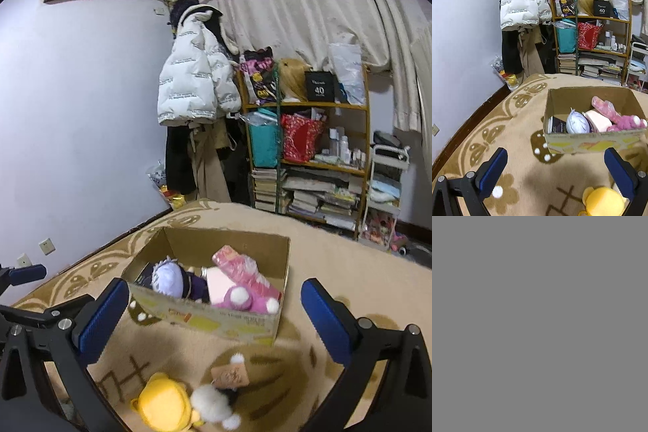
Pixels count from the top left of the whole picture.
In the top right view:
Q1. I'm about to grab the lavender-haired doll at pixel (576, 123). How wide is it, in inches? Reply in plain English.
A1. Roughly 1.8 inches.

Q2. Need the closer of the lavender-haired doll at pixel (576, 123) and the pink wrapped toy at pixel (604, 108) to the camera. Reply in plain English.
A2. The lavender-haired doll is closer to the camera.

